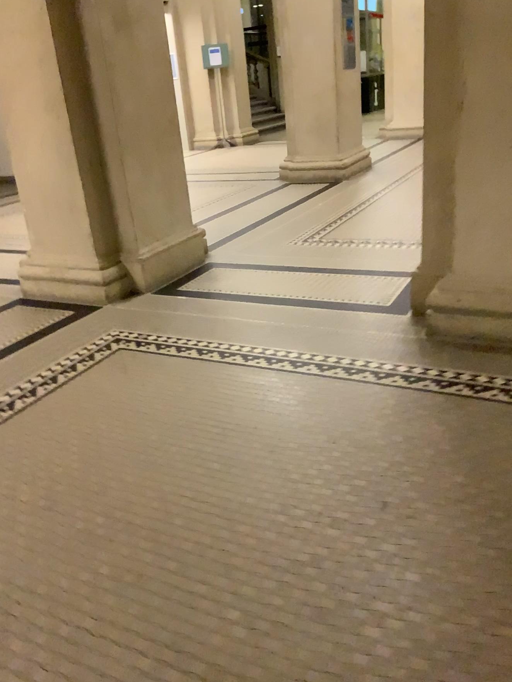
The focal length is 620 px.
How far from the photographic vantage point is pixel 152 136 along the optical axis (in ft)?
12.4

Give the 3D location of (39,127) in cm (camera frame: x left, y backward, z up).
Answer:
(127, -360, 125)

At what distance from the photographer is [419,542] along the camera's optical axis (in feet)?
5.39

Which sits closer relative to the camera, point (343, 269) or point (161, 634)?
point (161, 634)

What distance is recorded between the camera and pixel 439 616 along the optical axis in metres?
1.41

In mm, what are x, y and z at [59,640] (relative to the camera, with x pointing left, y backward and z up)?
(460, -1453, -701)

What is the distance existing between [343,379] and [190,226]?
7.09 ft

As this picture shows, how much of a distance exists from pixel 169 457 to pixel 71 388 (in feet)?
2.71

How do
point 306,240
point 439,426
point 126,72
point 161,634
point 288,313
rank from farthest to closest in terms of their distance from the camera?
point 306,240 → point 126,72 → point 288,313 → point 439,426 → point 161,634

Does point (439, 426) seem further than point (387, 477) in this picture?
Yes

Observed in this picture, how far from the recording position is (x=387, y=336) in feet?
9.46

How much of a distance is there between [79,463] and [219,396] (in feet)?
2.02

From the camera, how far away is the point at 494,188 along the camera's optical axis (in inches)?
101

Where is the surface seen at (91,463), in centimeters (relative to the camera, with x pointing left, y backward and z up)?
(57, -215, -43)

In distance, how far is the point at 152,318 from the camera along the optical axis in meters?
3.43

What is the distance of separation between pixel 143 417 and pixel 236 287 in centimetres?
156

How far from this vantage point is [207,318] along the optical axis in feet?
11.0

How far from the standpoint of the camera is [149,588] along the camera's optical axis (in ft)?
5.18

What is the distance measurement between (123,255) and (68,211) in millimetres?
432

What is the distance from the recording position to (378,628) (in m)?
1.40

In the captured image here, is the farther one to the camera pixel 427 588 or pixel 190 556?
pixel 190 556

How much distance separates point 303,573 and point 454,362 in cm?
133

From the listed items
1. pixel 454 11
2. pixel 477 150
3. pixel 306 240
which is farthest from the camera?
pixel 306 240
